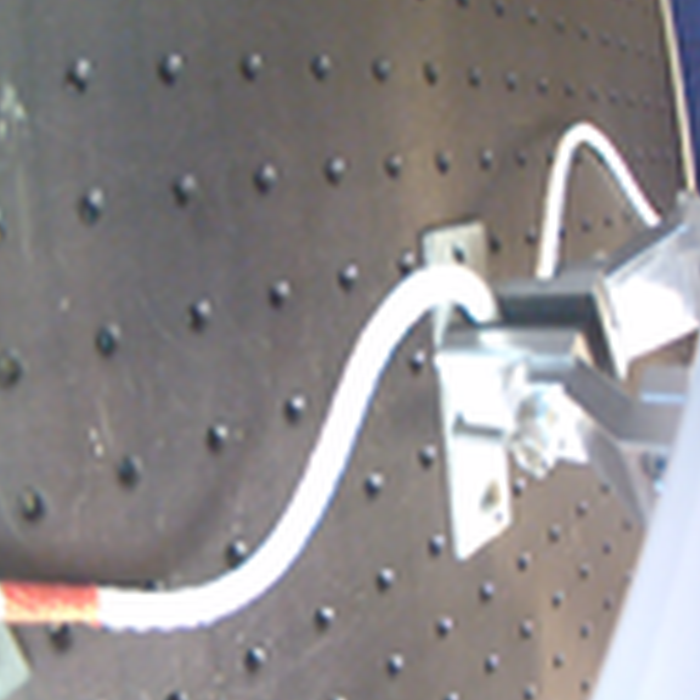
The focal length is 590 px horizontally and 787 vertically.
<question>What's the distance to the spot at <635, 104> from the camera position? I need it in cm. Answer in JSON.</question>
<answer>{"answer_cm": 30.8}</answer>
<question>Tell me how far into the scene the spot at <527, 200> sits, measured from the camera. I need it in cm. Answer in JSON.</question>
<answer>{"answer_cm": 23.6}</answer>
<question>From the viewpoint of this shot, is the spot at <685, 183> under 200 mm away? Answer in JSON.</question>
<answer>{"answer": false}</answer>
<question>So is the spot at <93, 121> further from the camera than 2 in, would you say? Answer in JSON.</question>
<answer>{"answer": true}</answer>
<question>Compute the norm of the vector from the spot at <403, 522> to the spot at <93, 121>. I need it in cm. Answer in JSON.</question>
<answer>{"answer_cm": 13.0}</answer>
